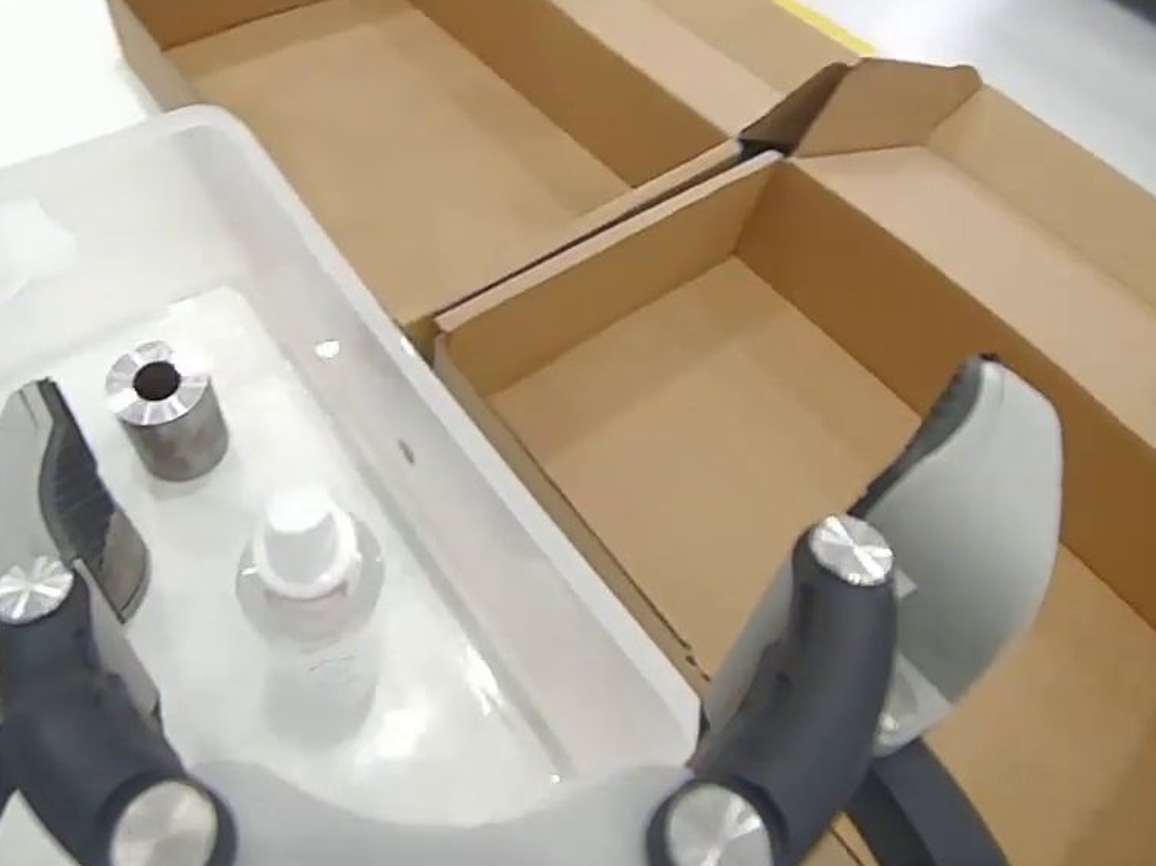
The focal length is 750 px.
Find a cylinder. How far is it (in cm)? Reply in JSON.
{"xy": [166, 412], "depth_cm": 27.6}
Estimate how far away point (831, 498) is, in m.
0.33
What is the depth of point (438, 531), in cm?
29.1
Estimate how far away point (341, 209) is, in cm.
40.7
